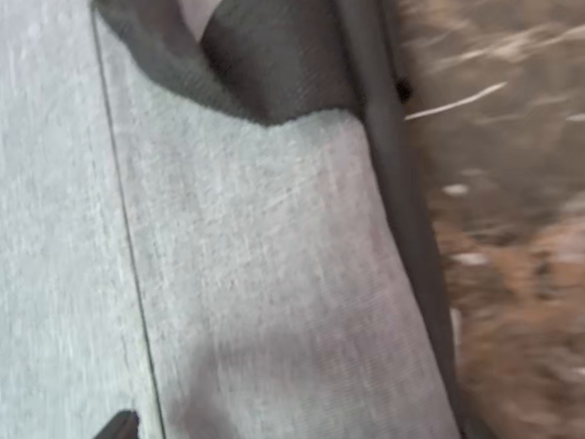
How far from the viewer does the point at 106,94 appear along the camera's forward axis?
0.378ft

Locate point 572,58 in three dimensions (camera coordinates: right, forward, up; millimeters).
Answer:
(69, 105, 37)

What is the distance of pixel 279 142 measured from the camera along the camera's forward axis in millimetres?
112

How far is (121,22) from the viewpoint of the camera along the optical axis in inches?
4.36

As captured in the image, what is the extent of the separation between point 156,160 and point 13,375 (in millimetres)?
77

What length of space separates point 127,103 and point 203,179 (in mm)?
28

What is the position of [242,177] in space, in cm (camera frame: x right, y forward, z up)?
(-1.3, 11.3, 1.0)

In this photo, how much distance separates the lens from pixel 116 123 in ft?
0.374

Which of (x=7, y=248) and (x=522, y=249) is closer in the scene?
(x=522, y=249)

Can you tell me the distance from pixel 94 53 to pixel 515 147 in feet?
0.374

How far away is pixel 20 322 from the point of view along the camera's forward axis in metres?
0.131

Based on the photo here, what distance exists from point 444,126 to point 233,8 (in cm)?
6.4

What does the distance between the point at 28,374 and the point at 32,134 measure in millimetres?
65

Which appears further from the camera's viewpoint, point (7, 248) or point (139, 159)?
point (7, 248)

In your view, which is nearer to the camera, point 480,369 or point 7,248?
point 480,369

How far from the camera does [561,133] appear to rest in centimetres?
10.6

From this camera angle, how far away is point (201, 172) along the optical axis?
0.111 meters

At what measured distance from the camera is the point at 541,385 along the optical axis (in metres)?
0.108

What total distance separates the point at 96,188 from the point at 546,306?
0.117 metres

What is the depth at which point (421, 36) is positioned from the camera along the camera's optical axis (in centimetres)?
12.0

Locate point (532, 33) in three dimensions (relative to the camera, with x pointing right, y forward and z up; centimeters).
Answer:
(6.1, 10.8, 4.4)
